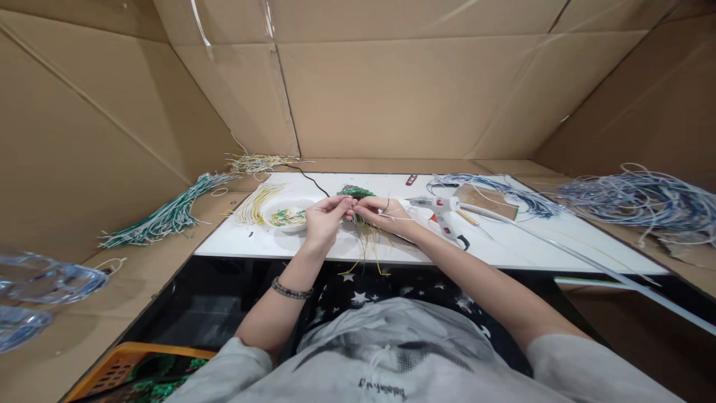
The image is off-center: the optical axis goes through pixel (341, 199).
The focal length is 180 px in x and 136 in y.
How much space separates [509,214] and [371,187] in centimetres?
34.1

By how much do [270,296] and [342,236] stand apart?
0.578ft

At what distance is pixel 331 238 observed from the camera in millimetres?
293

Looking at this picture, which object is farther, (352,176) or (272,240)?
(352,176)

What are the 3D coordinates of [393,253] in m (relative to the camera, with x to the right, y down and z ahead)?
(0.096, 0.133, 0.326)

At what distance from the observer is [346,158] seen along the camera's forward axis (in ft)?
2.522

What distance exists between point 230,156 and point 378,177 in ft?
1.855

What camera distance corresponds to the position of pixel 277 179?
1.956ft

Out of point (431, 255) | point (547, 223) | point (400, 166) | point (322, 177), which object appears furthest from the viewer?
point (400, 166)

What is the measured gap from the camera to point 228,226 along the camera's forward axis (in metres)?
0.390

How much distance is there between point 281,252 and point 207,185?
0.399 m

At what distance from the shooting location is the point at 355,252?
331 millimetres

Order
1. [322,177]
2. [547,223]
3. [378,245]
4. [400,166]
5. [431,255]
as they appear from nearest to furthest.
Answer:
1. [431,255]
2. [378,245]
3. [547,223]
4. [322,177]
5. [400,166]

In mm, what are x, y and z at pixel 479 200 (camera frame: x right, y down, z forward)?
(354, 2, 453)

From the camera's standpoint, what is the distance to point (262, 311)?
262mm

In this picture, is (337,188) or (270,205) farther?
(337,188)

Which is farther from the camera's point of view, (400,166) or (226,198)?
(400,166)

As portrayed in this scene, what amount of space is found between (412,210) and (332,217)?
9.46 inches

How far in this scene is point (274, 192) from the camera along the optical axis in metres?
0.519

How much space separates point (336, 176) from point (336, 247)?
0.356 m

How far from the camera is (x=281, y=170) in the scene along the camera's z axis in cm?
65.7

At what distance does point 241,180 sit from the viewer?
0.576 m

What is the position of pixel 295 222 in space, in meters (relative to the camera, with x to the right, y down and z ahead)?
(-0.096, 0.064, 0.368)
